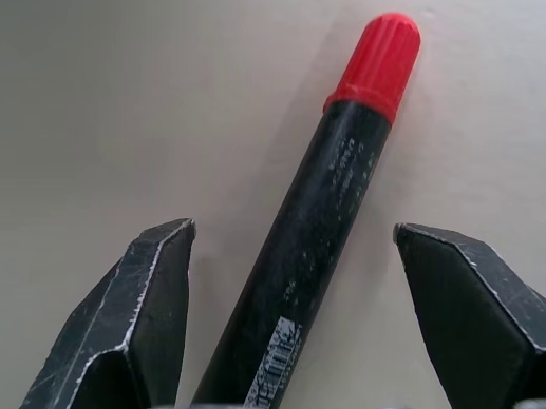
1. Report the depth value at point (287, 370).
9.2 centimeters.
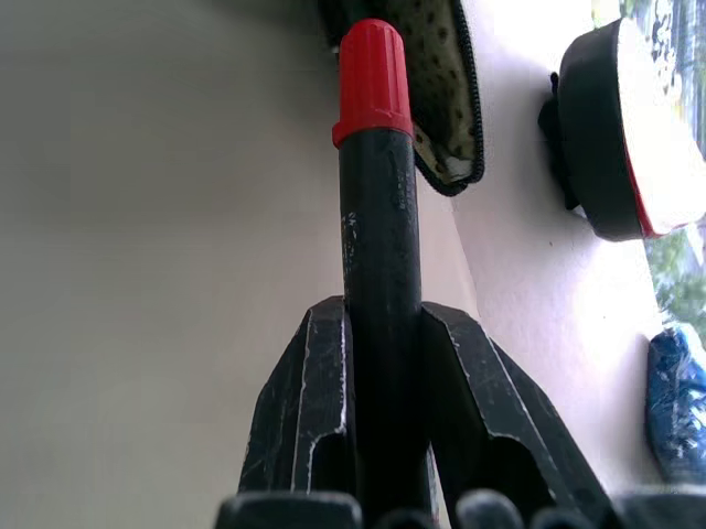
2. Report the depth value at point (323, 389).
6.2 centimeters.
